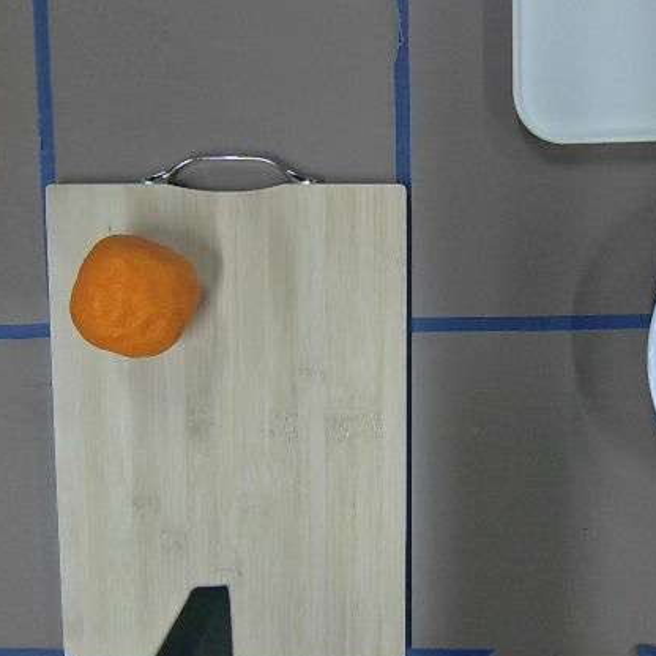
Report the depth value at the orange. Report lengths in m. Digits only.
0.423
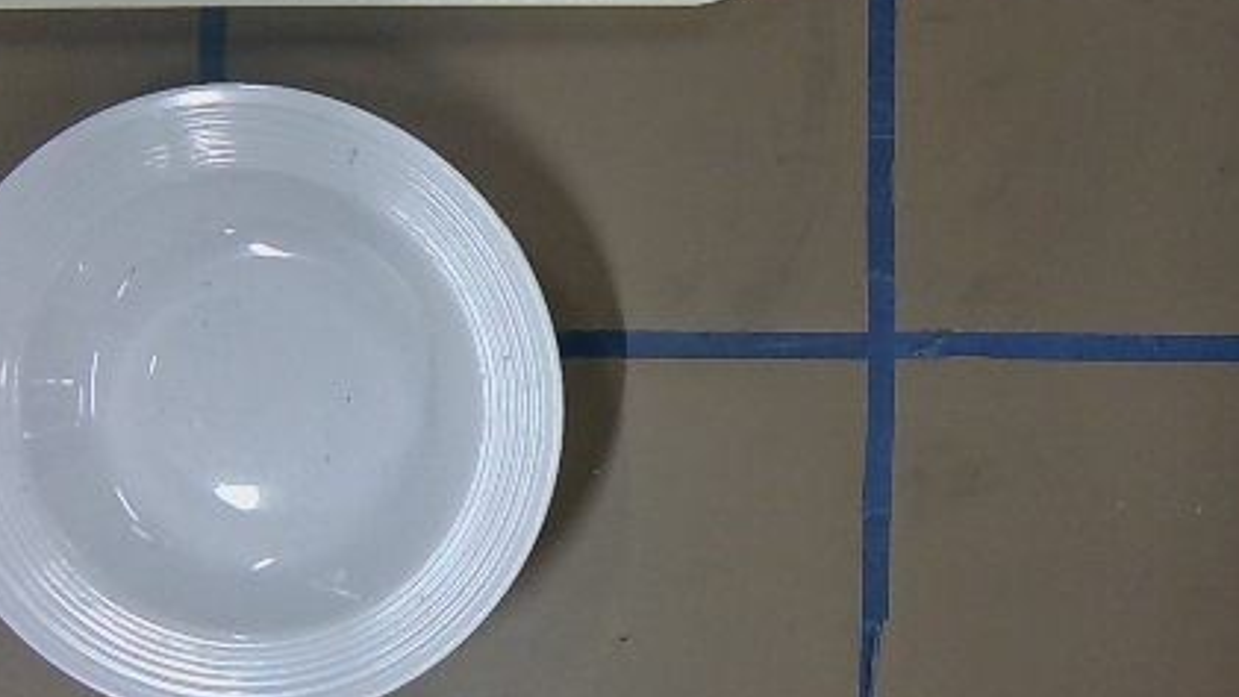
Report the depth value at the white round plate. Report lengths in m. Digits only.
0.500
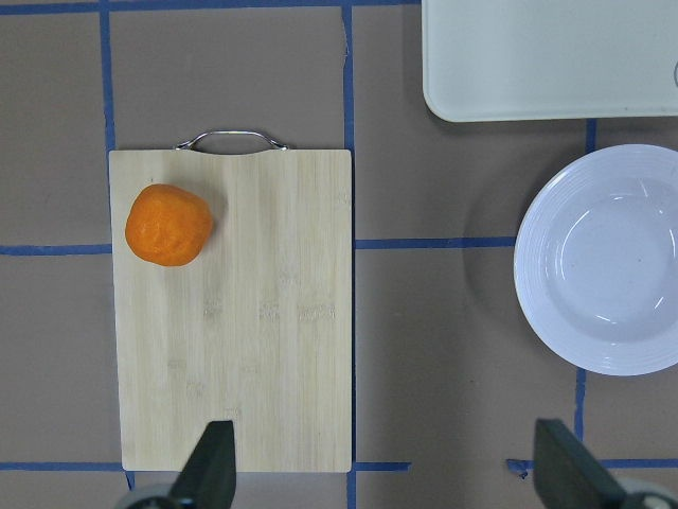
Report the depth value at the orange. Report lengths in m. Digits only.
0.424
